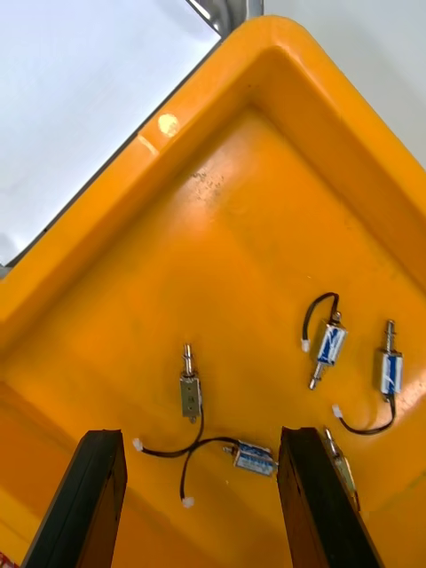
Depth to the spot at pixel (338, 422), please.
approx. 0.268 metres
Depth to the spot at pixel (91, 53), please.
approx. 0.227 metres
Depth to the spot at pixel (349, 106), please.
approx. 0.173 metres
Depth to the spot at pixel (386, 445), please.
approx. 0.271 metres
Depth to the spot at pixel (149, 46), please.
approx. 0.228 metres
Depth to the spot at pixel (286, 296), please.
approx. 0.254 metres
